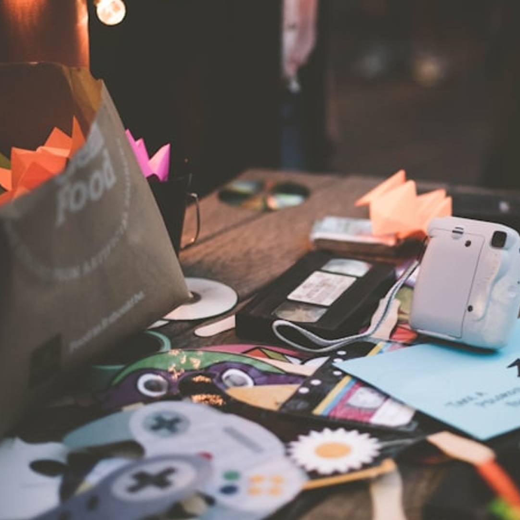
Hey, which is nearer the camera, the white cd disc seen at [205, 300] or the point at [478, 437]? the point at [478, 437]
How far are the white instant camera seen at [469, 282] and the point at [487, 416] from each other? I need it in metres. 0.148 metres
distance from camera to the white instant camera? I need it in metres. 1.196 metres
In this picture, how far from the camera is the point at [487, 416]? I need it in metres. 1.097 metres
I need to know if the point at [19, 341] is closer than 0.4 metres to the camera. Reply YES or NO. NO
